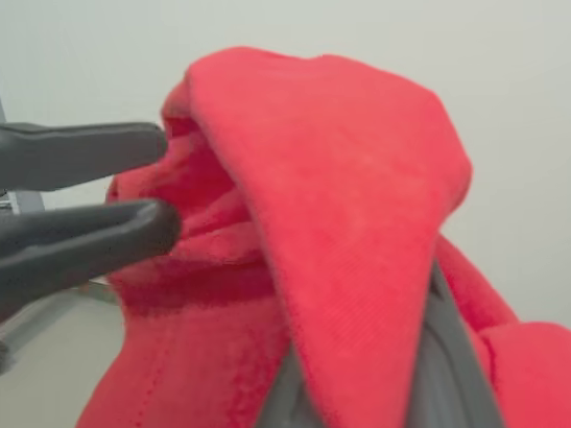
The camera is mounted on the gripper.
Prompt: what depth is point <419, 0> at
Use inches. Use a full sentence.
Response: Point <419, 0> sits 18.8 in from the camera.

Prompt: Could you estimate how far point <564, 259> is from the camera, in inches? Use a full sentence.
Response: Point <564, 259> lies at roughly 21.2 in from the camera.

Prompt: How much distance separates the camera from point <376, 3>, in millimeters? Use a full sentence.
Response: In this image, the depth of point <376, 3> is roughly 497 mm.

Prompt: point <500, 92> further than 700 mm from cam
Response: no

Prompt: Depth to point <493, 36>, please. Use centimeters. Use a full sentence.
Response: The z-distance from the camera to point <493, 36> is 46.2 cm.

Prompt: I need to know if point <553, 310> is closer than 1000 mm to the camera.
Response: yes

